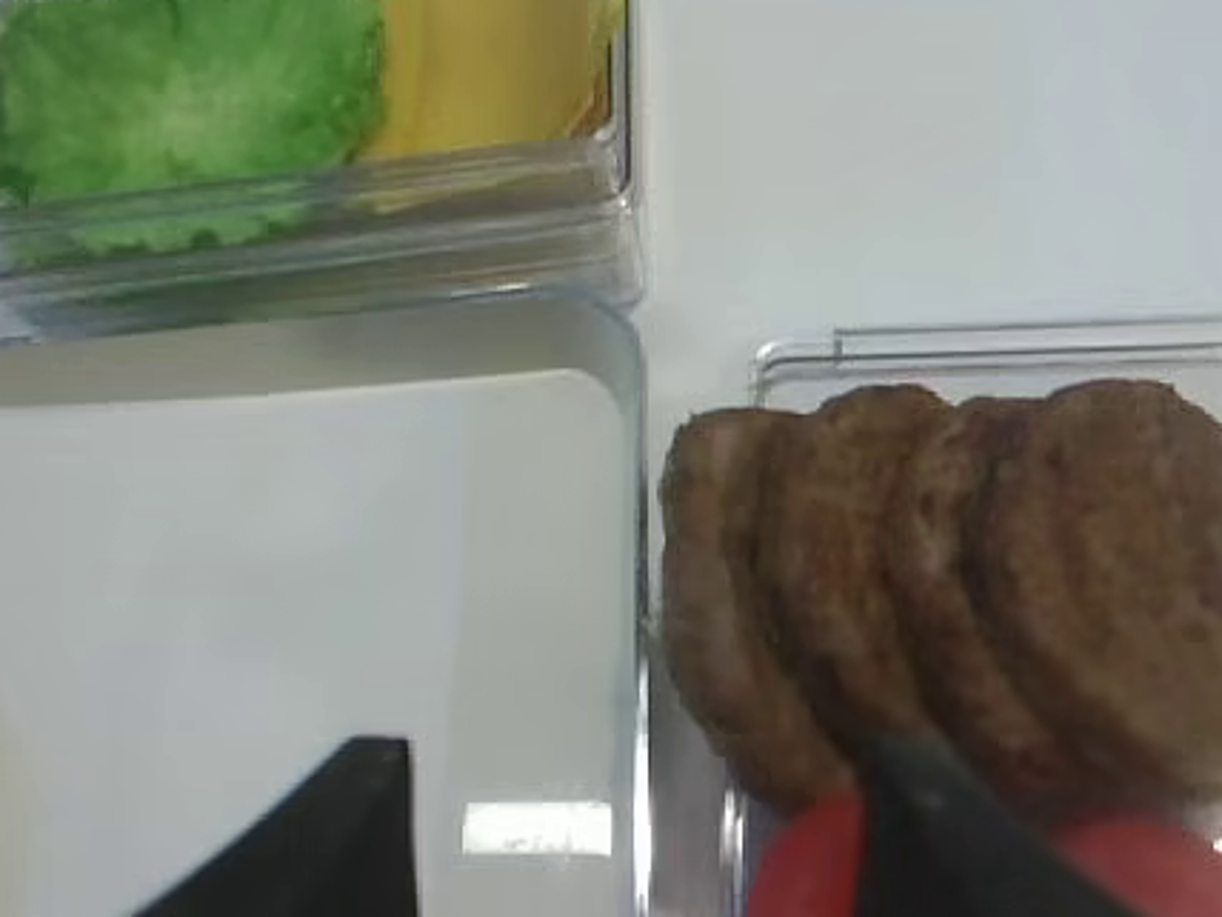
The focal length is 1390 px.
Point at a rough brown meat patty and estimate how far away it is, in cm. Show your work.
Pixel: (738, 689)
Edges: (711, 412), (771, 804)
Size in the image = √((771 − 711)² + (804 − 412)²) = 397 px
Physical size ≈ 7.9 cm
Depth = focal length × physical size ÷ size in the image = 1390 × 7.9 ÷ 397 = 27.7 cm
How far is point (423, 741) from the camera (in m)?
0.347
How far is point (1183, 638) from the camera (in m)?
0.283
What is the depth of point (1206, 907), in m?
0.284
